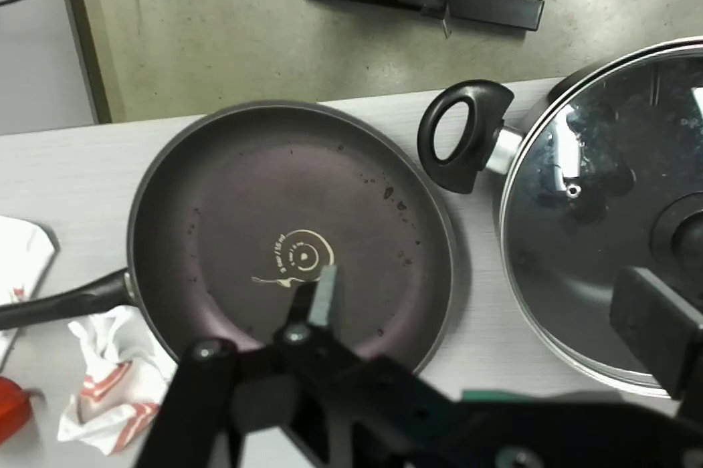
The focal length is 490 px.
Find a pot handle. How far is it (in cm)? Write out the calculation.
Position in the image: (481, 134)
Edges: (436, 183), (480, 79)
Size in pixels = √((480 − 436)² + (183 − 79)²) = 113 px
Actual size ≈ 7.9 cm
Depth = focal length × actual size ÷ size in pixels = 490 × 7.9 ÷ 113 = 34.3 cm
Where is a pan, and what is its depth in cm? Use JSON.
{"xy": [290, 233], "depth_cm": 50.5}
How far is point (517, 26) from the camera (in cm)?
121.6
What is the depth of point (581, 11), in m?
1.235
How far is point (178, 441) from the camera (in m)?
0.083
